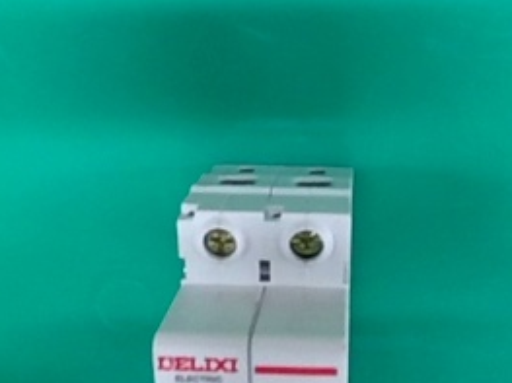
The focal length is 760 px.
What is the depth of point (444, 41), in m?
0.184
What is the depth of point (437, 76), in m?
0.186
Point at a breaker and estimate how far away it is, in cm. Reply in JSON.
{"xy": [252, 341], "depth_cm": 13.9}
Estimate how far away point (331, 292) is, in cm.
15.5
